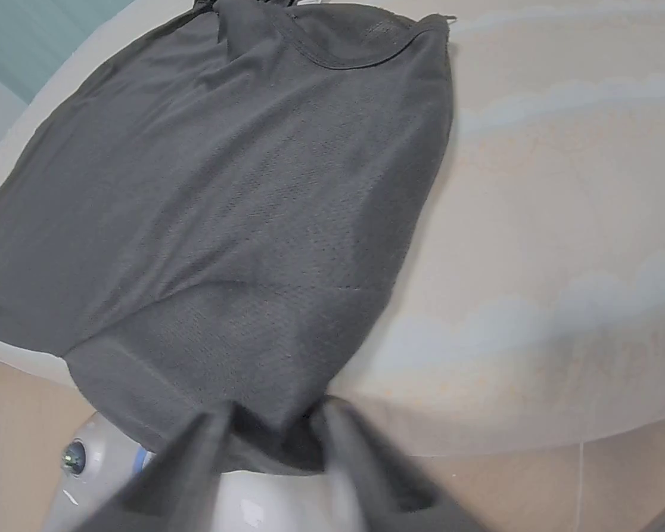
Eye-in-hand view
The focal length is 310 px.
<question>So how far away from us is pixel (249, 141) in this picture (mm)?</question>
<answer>Roughly 149 mm from the viewpoint.</answer>
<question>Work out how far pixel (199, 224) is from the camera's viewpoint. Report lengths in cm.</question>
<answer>Its depth is about 13.8 cm.</answer>
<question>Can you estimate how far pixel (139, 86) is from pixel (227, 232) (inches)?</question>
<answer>I'd say 10.5 in.</answer>
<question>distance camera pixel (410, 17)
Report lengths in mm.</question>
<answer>Maybe 159 mm.</answer>
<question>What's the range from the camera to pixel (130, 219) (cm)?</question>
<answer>Roughly 18.2 cm.</answer>
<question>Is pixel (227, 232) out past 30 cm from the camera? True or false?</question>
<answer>false</answer>
